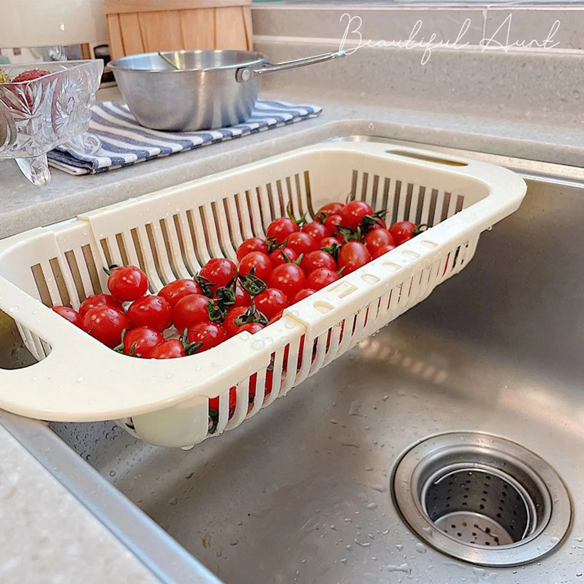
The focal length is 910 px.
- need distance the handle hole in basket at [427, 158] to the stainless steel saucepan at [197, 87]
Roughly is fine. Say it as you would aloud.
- Twenty-six centimetres
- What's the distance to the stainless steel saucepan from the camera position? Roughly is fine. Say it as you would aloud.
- Ninety-six centimetres
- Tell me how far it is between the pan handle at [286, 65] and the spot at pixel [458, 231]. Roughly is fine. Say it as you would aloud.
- Thirty-two centimetres
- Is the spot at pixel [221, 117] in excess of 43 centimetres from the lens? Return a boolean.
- True
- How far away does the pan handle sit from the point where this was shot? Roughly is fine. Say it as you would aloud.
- Ninety-eight centimetres
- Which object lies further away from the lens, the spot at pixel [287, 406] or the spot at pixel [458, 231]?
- The spot at pixel [287, 406]
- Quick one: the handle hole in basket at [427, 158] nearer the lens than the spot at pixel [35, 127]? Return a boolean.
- False
